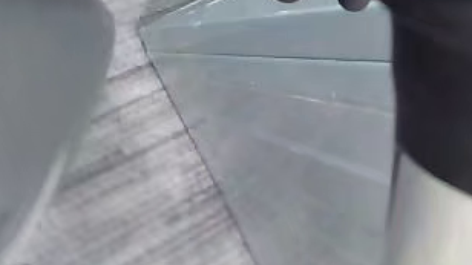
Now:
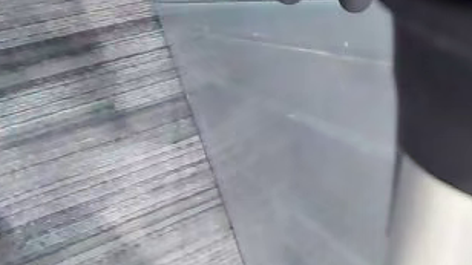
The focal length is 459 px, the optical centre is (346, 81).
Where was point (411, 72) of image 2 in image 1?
on the gripper
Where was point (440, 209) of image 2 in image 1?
on the gripper
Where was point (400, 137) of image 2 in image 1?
on the gripper
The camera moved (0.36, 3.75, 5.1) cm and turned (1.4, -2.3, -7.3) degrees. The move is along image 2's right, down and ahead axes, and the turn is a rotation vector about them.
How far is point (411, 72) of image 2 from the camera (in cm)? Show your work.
Match in image 1: it moves with the camera, so can't triangulate
Depth by eye ≈ 6.7 cm
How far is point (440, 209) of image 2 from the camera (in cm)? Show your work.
Match in image 1: it moves with the camera, so can't triangulate
Depth by eye ≈ 6.8 cm
